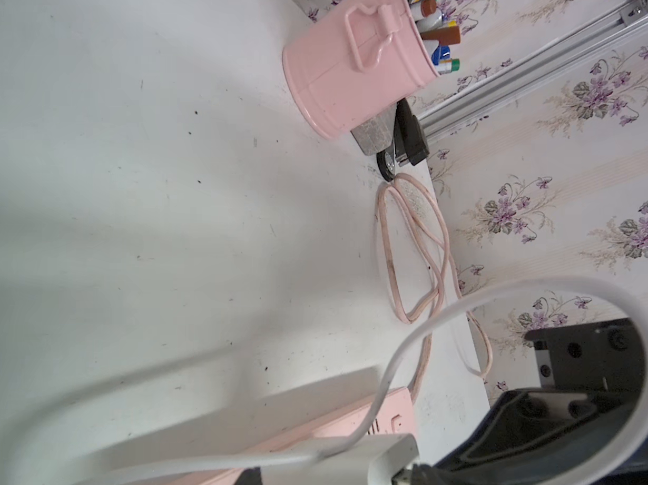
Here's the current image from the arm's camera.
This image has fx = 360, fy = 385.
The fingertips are 3.8 inches off the work surface.
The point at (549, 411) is 5.5 inches above the work surface.
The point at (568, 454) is 5.7 inches above the work surface.
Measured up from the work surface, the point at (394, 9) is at 4.2 inches.
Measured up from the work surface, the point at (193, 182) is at 0.0 inches.
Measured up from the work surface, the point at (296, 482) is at 2.2 inches.
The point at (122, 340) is 0.0 inches above the work surface.
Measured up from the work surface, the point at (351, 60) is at 2.4 inches.
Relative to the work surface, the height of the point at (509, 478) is 5.0 inches.
